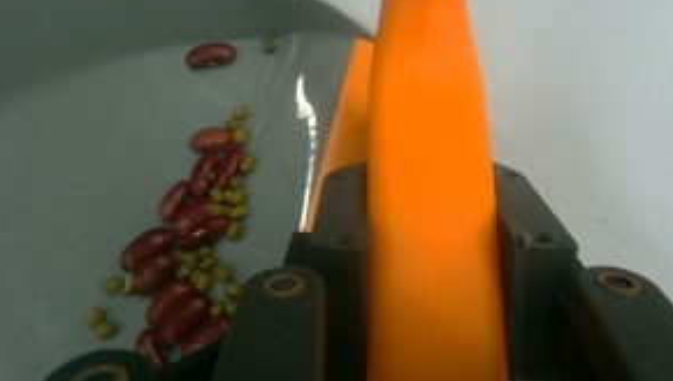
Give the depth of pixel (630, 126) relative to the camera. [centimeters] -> Depth: 15.7 centimeters.
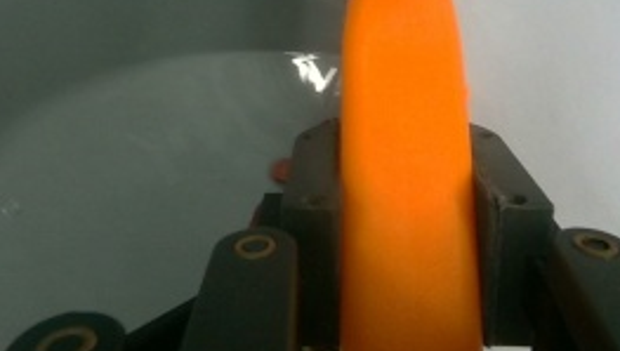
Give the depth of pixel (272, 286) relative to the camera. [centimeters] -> Depth: 6.5 centimeters.
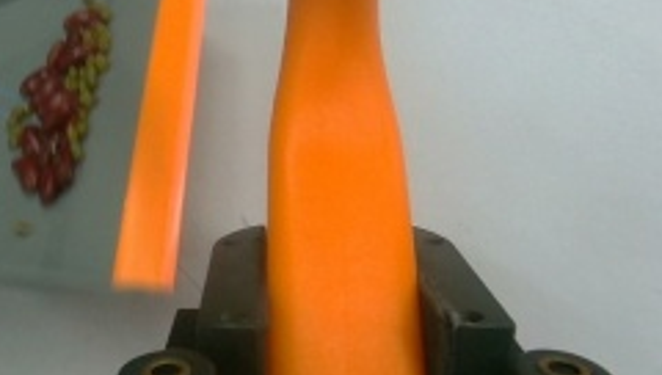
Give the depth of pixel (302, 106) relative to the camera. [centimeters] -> Depth: 10.2 centimeters.
